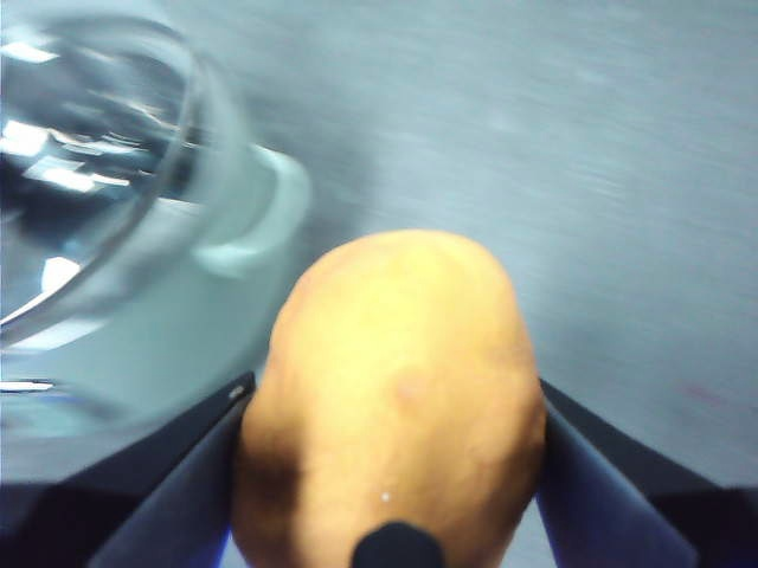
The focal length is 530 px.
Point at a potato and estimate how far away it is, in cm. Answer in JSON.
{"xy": [397, 404], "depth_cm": 8.1}
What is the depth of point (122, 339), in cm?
26.3
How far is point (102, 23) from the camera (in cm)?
33.2
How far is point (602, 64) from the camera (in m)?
0.46
